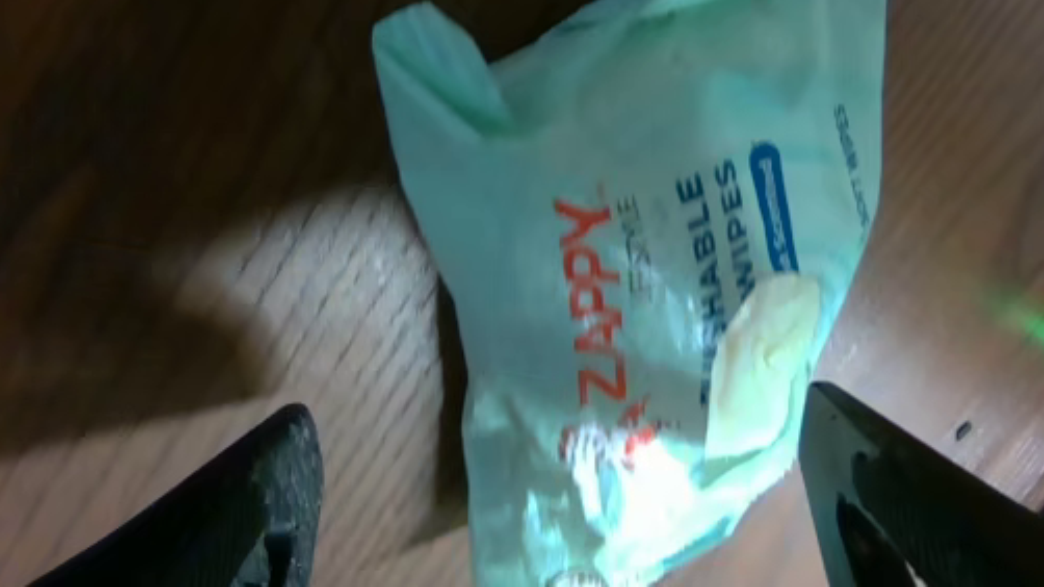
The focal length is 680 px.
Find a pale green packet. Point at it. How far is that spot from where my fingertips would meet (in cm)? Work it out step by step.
Where the fingertips would meet: at (543, 457), depth ≈ 9.5 cm
Pale green packet: at (641, 163), depth ≈ 8.2 cm
Forward = object depth − fingertip depth = 8.2 − 9.5 = -1.3 cm
Right of the fingertips ≈ 1.2 cm
Down from the fingertips ≈ -4.0 cm
Total distance = √(forward² + right² + down²) = √((-1.3)² + 1.2² + (-4.0)²) = 4.4 cm
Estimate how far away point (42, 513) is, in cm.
9.9
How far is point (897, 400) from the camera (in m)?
0.196
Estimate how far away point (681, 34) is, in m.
0.085
